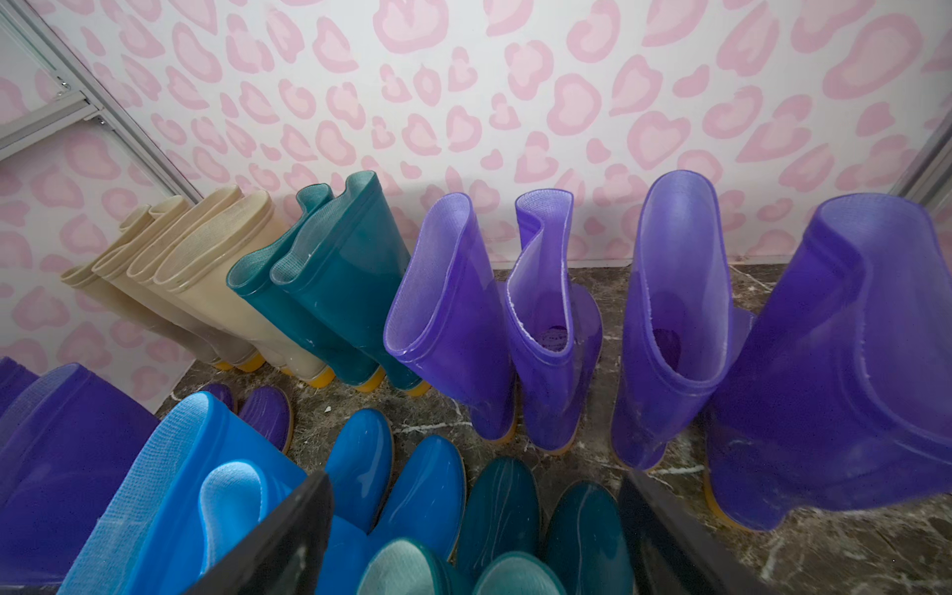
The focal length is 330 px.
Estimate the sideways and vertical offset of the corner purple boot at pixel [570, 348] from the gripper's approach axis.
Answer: right by 5.7 centimeters and down by 2.4 centimeters
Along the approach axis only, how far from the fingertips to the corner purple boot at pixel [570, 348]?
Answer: 10.2 centimeters
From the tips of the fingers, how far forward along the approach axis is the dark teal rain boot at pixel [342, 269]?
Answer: 25.5 centimeters
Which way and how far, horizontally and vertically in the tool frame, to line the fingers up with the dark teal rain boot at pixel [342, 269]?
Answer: left by 13.6 centimeters and down by 3.9 centimeters
